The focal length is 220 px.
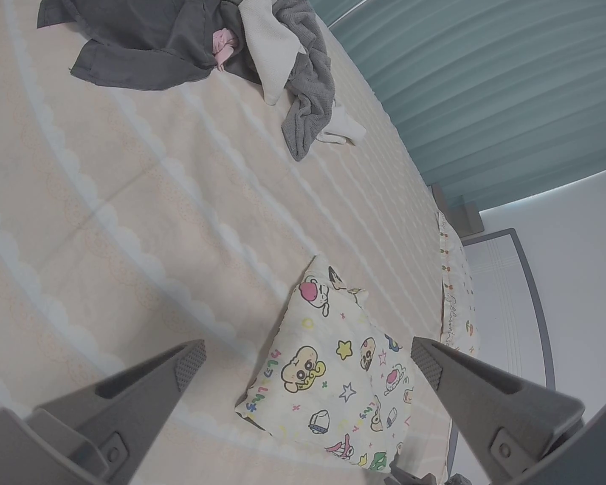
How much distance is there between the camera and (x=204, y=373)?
0.532ft

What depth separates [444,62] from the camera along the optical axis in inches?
34.19

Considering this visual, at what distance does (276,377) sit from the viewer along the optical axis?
6.84 inches

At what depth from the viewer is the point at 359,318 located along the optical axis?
0.26 meters

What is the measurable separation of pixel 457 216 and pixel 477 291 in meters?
0.66

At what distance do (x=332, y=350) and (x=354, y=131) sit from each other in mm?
448

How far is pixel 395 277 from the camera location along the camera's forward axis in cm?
47.9

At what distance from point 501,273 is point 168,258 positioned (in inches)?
60.22

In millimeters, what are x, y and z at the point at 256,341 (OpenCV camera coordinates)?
(-46, 98, 206)

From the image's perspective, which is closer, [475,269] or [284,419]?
[284,419]

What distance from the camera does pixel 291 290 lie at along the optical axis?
256 mm

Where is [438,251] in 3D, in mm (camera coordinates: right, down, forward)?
(618, 44, 908)

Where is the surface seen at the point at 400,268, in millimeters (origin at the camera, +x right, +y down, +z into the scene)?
(243, 67, 521)

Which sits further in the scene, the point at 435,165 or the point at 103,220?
the point at 435,165

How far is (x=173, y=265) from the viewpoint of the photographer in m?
0.17

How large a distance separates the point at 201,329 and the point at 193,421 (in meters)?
0.08

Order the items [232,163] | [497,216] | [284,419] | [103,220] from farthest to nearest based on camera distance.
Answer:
1. [497,216]
2. [232,163]
3. [284,419]
4. [103,220]

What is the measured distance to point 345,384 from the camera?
218mm

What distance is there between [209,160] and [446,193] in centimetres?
175.1

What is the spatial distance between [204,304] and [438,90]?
153.2cm

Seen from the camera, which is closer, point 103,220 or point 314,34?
point 103,220

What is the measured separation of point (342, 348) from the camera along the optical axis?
0.741 feet

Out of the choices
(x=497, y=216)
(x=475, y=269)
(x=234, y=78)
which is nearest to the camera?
(x=234, y=78)
